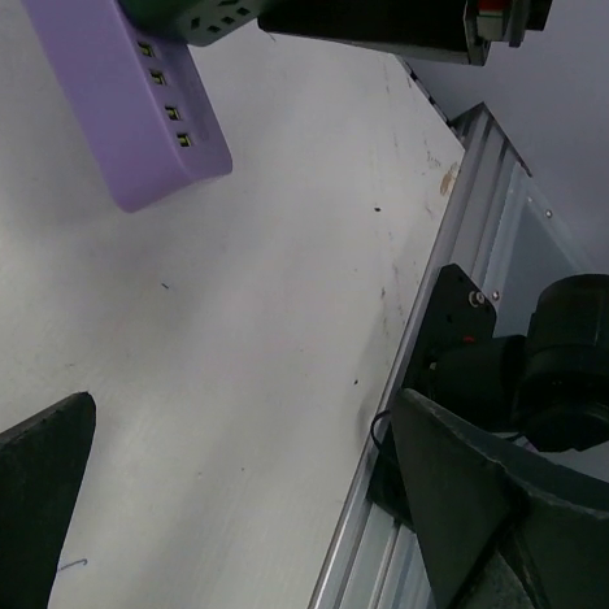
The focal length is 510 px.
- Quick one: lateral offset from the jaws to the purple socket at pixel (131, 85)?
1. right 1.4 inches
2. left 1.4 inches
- 2
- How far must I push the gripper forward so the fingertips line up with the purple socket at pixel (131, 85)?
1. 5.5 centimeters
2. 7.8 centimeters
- 2
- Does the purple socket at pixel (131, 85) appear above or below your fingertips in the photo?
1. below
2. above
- 2
